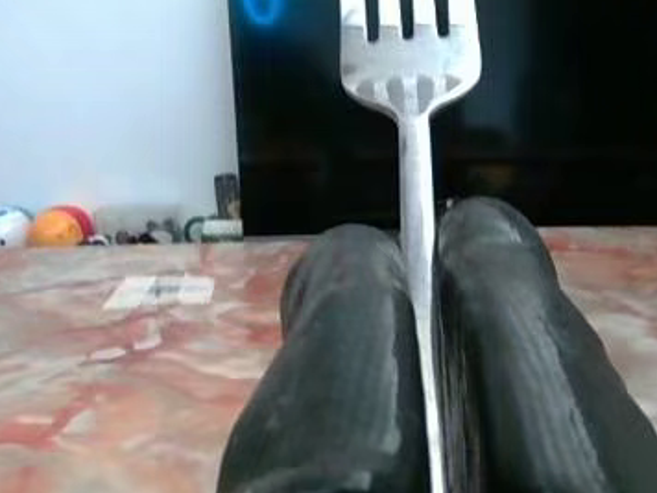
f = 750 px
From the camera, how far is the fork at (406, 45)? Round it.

5in

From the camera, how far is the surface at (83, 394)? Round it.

20in

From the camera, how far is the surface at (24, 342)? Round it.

24in

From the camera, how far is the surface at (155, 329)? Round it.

25in

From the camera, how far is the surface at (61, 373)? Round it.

22in

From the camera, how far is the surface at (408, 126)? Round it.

5in

